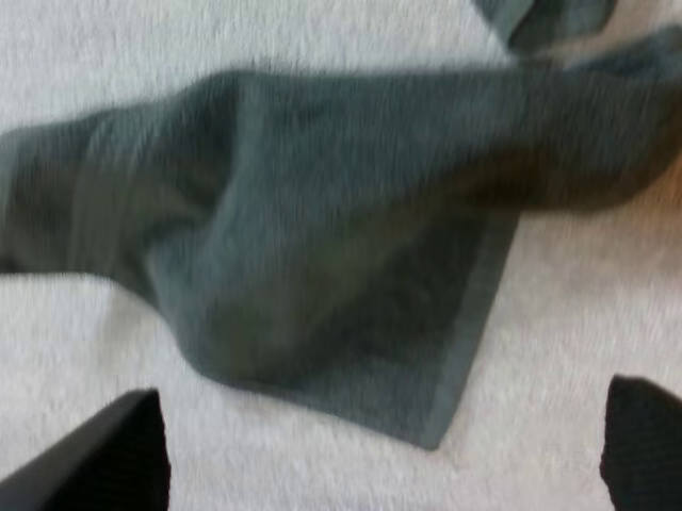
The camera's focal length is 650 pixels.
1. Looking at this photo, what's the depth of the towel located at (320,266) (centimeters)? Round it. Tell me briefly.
Close to 31 centimeters.
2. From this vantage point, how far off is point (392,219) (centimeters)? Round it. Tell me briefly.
Roughly 30 centimeters from the viewpoint.
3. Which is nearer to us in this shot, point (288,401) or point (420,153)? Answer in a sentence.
Point (420,153) is closer to the camera.
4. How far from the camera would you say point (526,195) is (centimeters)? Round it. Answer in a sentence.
It's 30 centimeters away.
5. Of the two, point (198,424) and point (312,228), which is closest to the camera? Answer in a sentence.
Pretty sure it's point (312,228).
